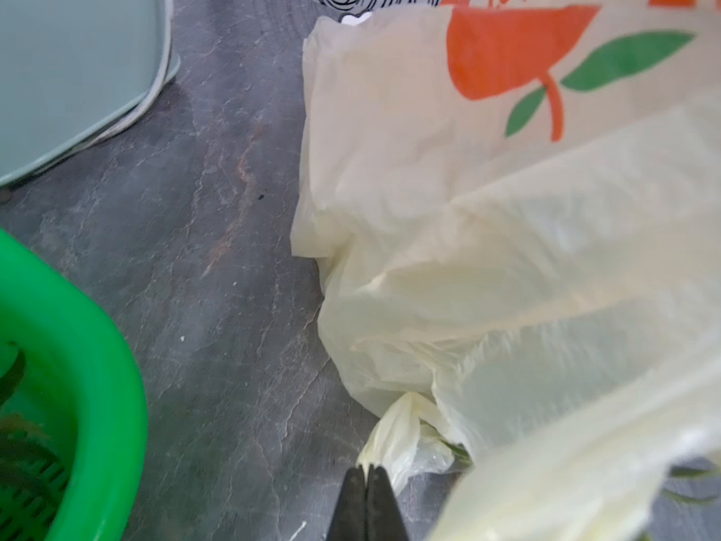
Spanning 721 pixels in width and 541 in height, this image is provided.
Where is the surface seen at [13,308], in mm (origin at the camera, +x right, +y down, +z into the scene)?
(-117, 12, 120)

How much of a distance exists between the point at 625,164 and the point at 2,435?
20.5cm

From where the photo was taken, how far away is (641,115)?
0.221ft

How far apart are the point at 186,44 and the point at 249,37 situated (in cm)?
7.4

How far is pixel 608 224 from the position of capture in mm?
65

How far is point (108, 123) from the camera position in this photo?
0.930 feet

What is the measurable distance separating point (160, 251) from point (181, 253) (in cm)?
1.4

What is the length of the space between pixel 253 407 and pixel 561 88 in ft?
0.645

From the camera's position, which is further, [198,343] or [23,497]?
[198,343]

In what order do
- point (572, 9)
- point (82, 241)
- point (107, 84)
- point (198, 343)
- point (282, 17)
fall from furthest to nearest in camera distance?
point (282, 17)
point (107, 84)
point (82, 241)
point (198, 343)
point (572, 9)

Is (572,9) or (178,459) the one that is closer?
(572,9)

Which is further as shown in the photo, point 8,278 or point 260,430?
point 260,430

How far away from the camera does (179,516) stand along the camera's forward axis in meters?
0.167

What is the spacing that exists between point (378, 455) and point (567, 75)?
0.126 meters

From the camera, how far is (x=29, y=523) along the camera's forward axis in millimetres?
152

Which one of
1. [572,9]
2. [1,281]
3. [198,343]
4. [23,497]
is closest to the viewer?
[572,9]

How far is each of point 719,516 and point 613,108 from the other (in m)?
0.276

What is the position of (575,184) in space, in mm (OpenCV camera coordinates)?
(43, -16, 70)

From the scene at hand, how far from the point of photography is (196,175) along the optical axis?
295mm

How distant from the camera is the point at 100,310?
122mm

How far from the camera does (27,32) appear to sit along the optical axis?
0.219 meters

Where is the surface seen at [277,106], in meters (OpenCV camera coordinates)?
(-0.085, -0.156, 0.366)

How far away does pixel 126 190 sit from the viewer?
27.5 centimetres
